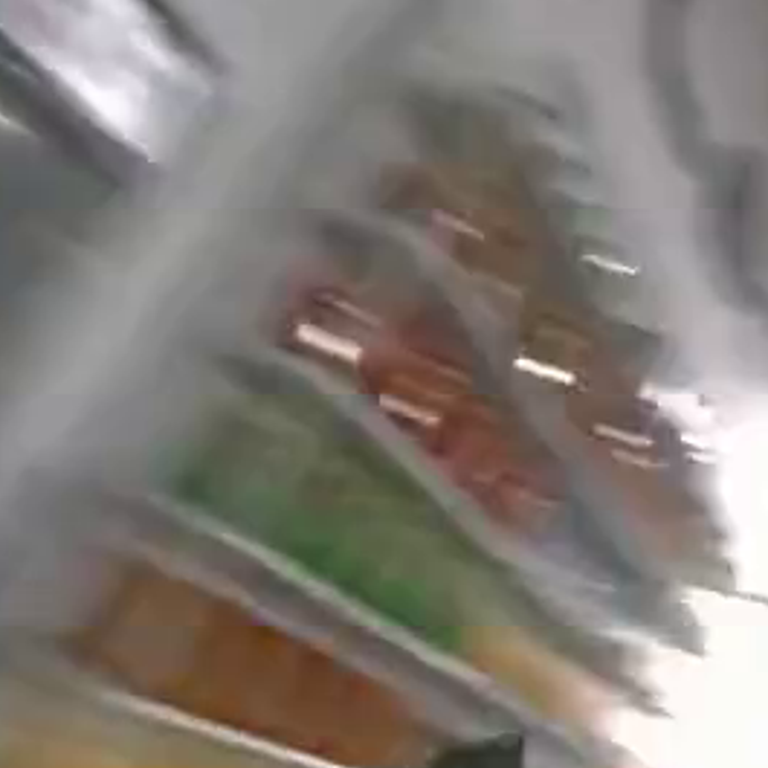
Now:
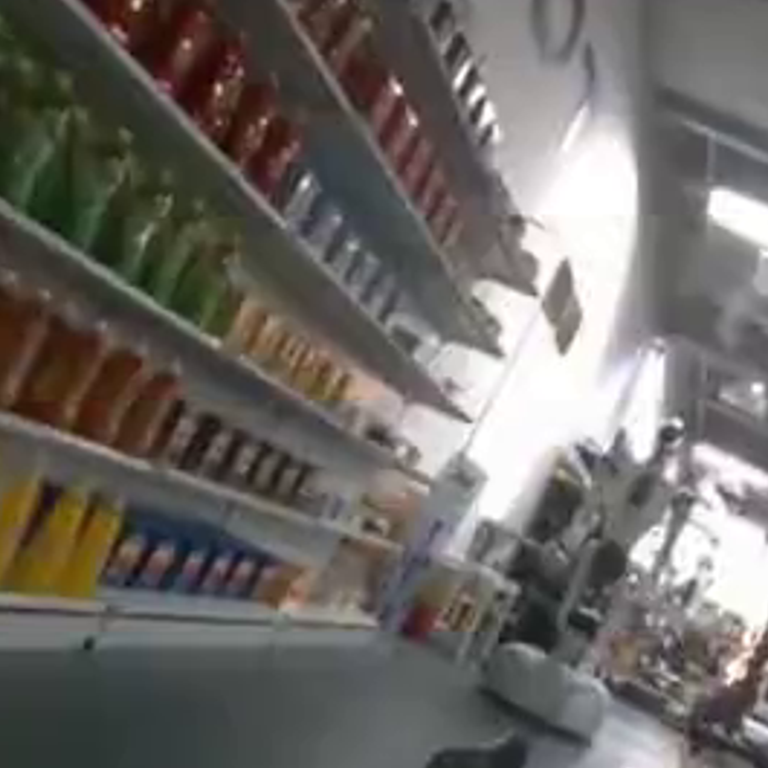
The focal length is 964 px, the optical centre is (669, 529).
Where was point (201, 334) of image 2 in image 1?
[450, 662]
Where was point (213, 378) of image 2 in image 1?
[458, 699]
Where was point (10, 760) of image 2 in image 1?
out of view
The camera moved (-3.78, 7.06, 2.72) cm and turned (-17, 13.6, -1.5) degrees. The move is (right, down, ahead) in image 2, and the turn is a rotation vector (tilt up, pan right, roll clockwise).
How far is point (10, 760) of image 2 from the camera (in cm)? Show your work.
Match in image 1: out of view, so can't triangulate
Depth ≈ 146.6 cm
